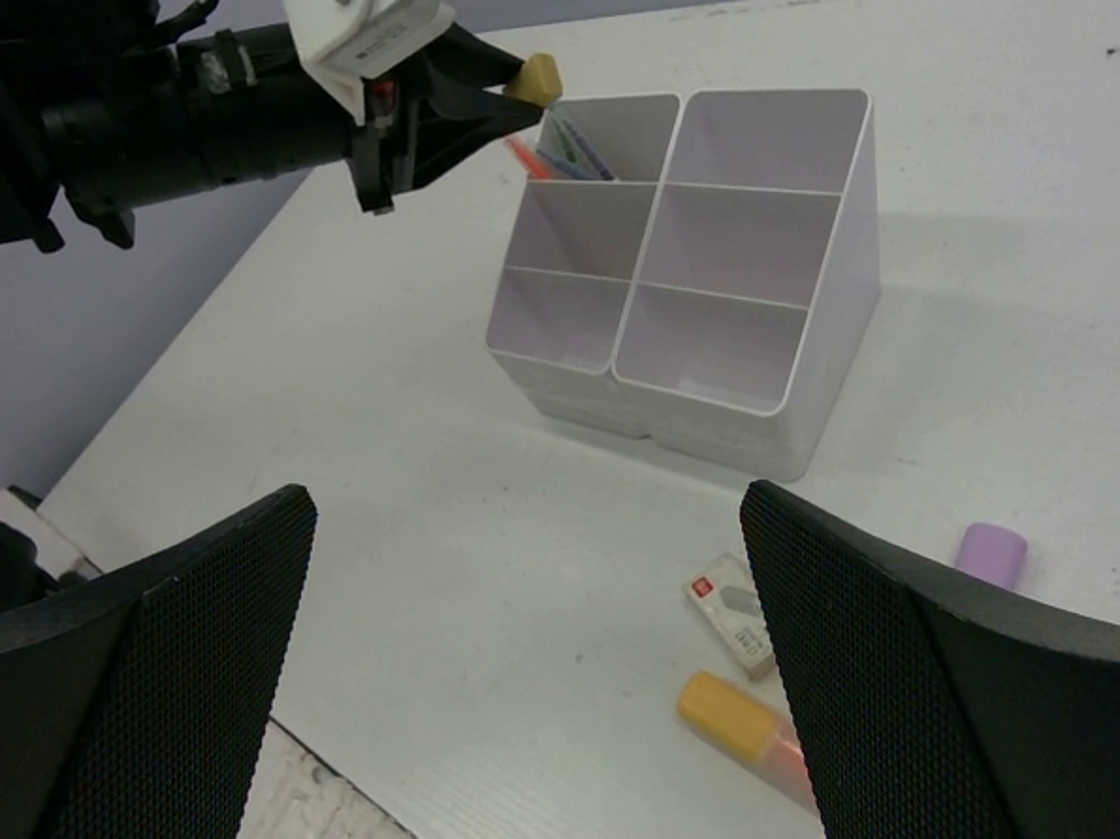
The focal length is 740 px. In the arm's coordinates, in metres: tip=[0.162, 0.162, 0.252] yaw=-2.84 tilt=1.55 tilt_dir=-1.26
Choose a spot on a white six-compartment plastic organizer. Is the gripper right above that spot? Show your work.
White six-compartment plastic organizer: at (688, 301)
Going straight down, the gripper lands at: (765, 744)
Error right in the image ≈ 0.013 m (measured parallel to the ground, though from here the point appears left of the landing spot)
Error up in the image ≈ 0.196 m
Image right, in the arm's axes = (cos(yaw), sin(yaw)) = (cos(-2.84), sin(-2.84)) = (-0.955, -0.297)
Image up, in the arm's axes = (-sin(yaw), cos(yaw)) = (0.297, -0.955)
Move = error right * image right + error up * image up = 0.013 * (-0.955, -0.297) + 0.196 * (0.297, -0.955) = (0.046, -0.191) m
Goal = tip + move = (0.162, 0.162) + (0.046, -0.191) = (0.208, -0.029) m
Length of the move = sqrt(0.046^2 + (-0.191)^2) = 0.196 m
Lined up (within 0.02 m)? 0.196 >= 0.02, so no
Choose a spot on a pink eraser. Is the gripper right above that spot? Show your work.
Pink eraser: at (992, 552)
Going straight down, the gripper lands at: (765, 744)
Error right in the image ≈ 0.109 m
Error up in the image ≈ 0.065 m
Image right, in the arm's axes = (cos(yaw), sin(yaw)) = (cos(-2.84), sin(-2.84)) = (-0.955, -0.297)
Image up, in the arm's axes = (-sin(yaw), cos(yaw)) = (0.297, -0.955)
Move = error right * image right + error up * image up = 0.109 * (-0.955, -0.297) + 0.065 * (0.297, -0.955) = (-0.085, -0.094) m
Goal = tip + move = (0.162, 0.162) + (-0.085, -0.094) = (0.077, 0.068) m
Length of the move = sqrt((-0.085)^2 + (-0.094)^2) = 0.127 m
Lined up (within 0.02 m)? 0.127 >= 0.02, so no
